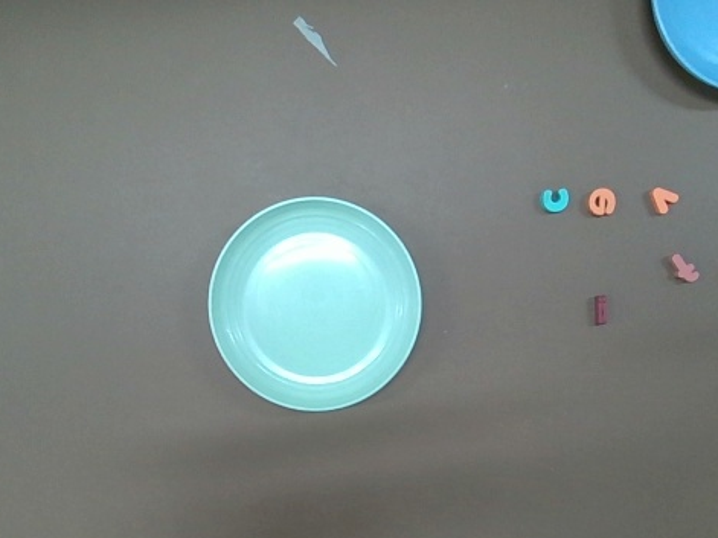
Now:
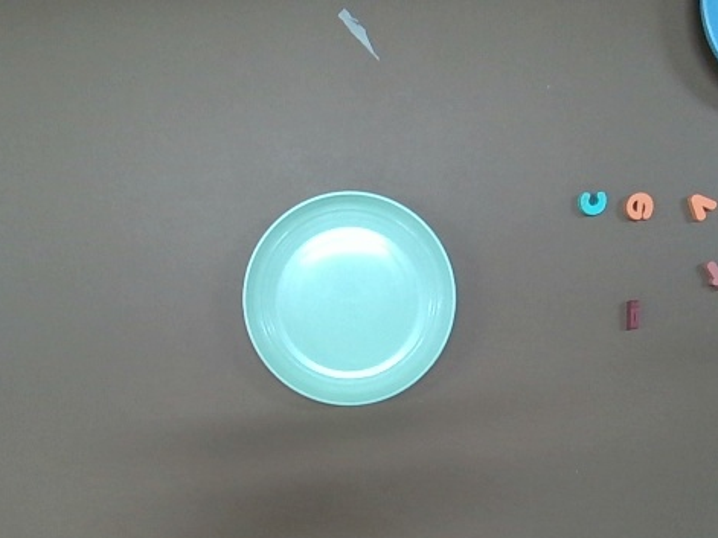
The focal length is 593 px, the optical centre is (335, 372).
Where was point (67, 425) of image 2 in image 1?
[39, 441]
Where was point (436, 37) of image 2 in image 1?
[392, 41]
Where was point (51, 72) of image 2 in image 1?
[9, 89]
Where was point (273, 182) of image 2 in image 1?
[235, 190]
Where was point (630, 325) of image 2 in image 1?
[598, 320]
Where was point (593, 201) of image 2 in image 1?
[556, 198]
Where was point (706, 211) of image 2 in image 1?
[668, 204]
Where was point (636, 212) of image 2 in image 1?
[599, 208]
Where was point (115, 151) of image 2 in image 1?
[76, 165]
